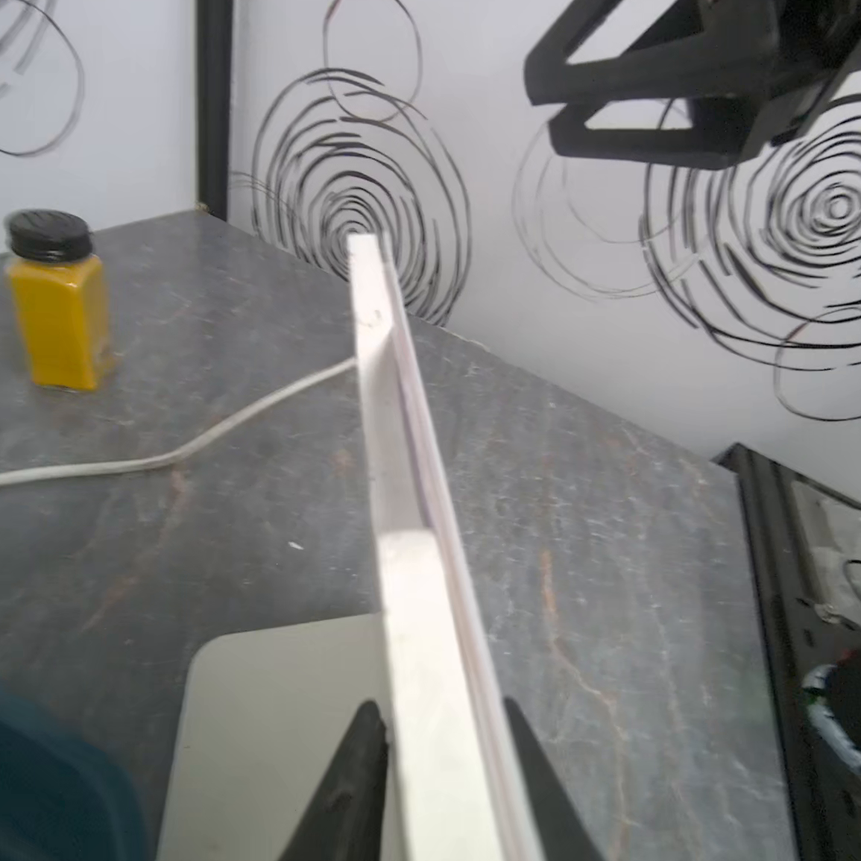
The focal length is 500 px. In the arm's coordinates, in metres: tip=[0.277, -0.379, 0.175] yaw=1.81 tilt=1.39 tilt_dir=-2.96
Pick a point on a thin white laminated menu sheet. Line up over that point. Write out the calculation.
Thin white laminated menu sheet: pixel (467, 824)
Where the gripper would land: (436, 712)
Error right in the picture ≈ -0.004 m
Error up in the picture ≈ -0.024 m
Picture right, in the arm's axes = (cos(yaw), sin(yaw)) = (cos(1.81), sin(1.81)) = (-0.237, 0.972)
Picture up, in the arm's axes = (-sin(yaw), cos(yaw)) = (-0.972, -0.237)
Move = error right × picture right + error up × picture up = -0.004 × (-0.237, 0.972) + (-0.024) × (-0.972, -0.237) = (0.024, 0.002) m
Goal = tip + move = (0.277, -0.379) + (0.024, 0.002) = (0.301, -0.377) m
Length of the move = √(0.024² + 0.002²) = 0.024 m
Already lined up (within 0.02 m)? 0.024 ≥ 0.02, so no
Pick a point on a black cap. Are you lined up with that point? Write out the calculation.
Black cap: pixel (50, 236)
Where the gripper would land: (436, 712)
Error right in the picture ≈ -0.221 m
Error up in the picture ≈ 0.259 m
Picture right, in the arm's axes = (cos(yaw), sin(yaw)) = (cos(1.81), sin(1.81)) = (-0.237, 0.972)
Picture up, in the arm's axes = (-sin(yaw), cos(yaw)) = (-0.972, -0.237)
Move = error right × picture right + error up × picture up = -0.221 × (-0.237, 0.972) + 0.259 × (-0.972, -0.237) = (-0.199, -0.276) m
Goal = tip + move = (0.277, -0.379) + (-0.199, -0.276) = (0.078, -0.655) m
Length of the move = √((-0.199)² + (-0.276)²) = 0.340 m
Lined up (within 0.02 m)? 0.340 ≥ 0.02, so no
